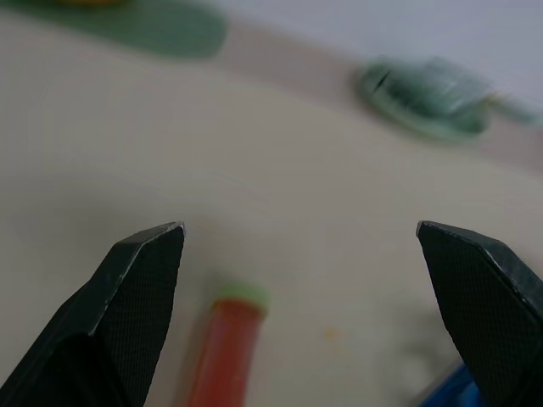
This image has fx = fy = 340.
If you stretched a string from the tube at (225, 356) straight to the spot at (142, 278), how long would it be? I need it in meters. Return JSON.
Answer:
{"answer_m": 0.109}
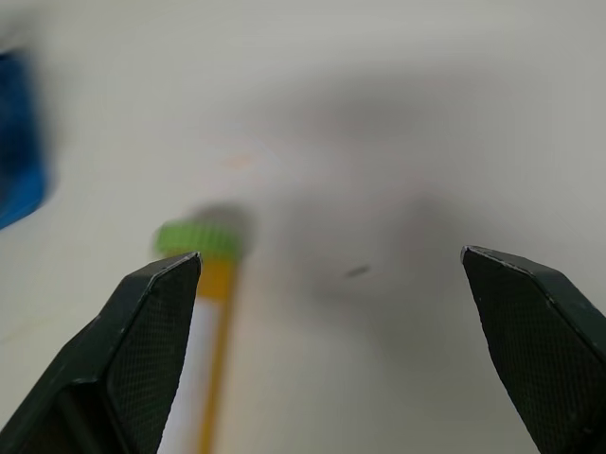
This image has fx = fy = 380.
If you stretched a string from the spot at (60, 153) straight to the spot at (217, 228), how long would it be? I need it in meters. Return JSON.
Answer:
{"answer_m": 0.118}
